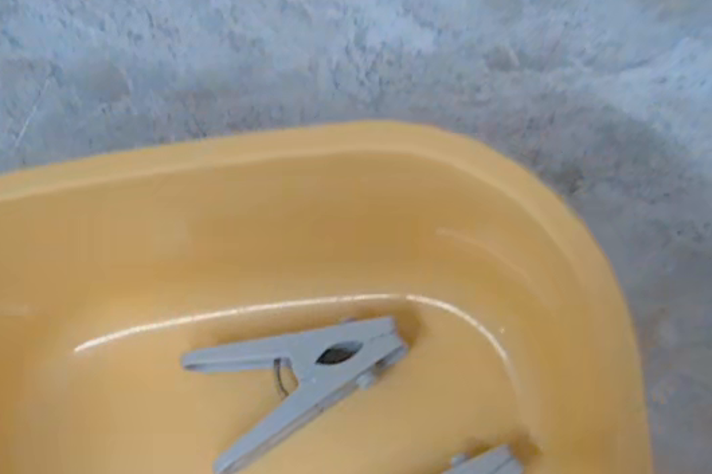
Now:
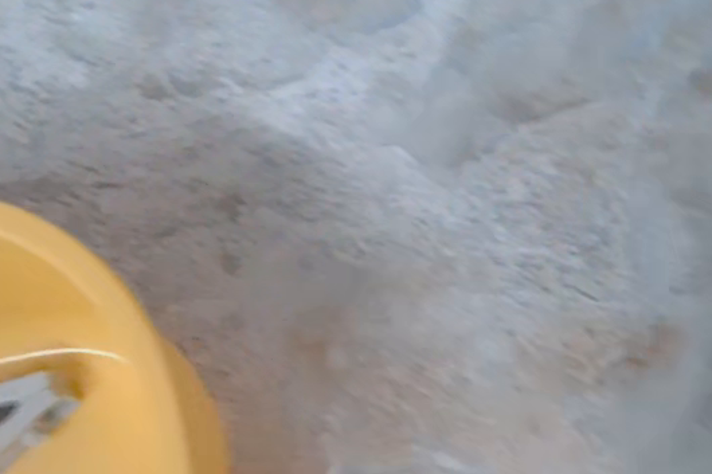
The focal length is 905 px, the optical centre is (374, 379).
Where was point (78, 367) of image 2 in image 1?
[411, 315]
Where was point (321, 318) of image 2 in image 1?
[655, 295]
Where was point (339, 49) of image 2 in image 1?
[689, 40]
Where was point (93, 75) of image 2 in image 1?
[439, 42]
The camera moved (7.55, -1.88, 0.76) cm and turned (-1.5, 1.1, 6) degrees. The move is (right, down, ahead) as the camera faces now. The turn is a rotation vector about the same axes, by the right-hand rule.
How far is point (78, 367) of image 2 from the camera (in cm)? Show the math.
Match in image 1: (411, 315)
Lens distortion: small
Without the rotation = (411, 315) rotated by (1.5, -1.1, -6) degrees = (386, 289)
Disparity in x = 386 − 78 = 308 px
Pixels from centre = 386 − 374 = 12 px
Depth = (focal length × move right − pixels from centre × move ahead) / disparity = (905 × 7.55 − 12 × 0.76) / 308 = (6832.75 − 9.12) / 308 = 6823.63 / 308 = 22.2 cm
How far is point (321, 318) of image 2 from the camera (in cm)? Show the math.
Match in image 1: (655, 295)
Lens distortion: small
Without the rotation = (655, 295) rotated by (1.5, -1.1, -6) degrees = (625, 244)
Disparity in x = 625 − 321 = 304 px
Pixels from centre = 625 − 374 = 251 px
Depth = (focal length × move right − pixels from centre × move ahead) / disparity = (905 × 7.55 − 251 × 0.76) / 304 = (6832.75 − 190.76) / 304 = 6641.99 / 304 = 21.8 cm
